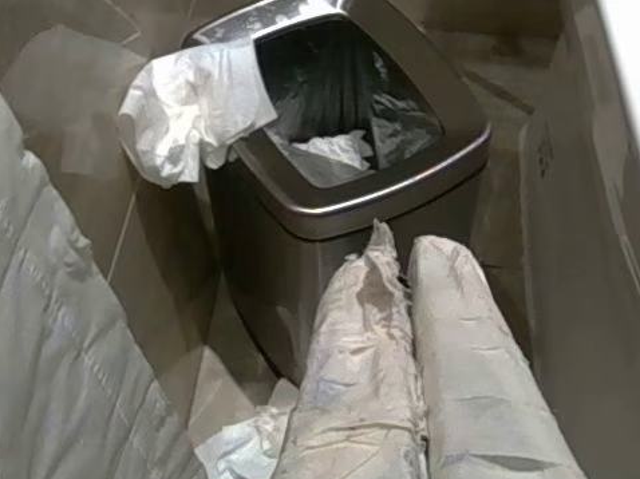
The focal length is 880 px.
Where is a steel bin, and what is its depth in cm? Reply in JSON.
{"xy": [339, 197], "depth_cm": 60.4}
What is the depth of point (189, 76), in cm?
64.0
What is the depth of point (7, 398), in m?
0.232
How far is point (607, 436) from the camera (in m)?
0.750
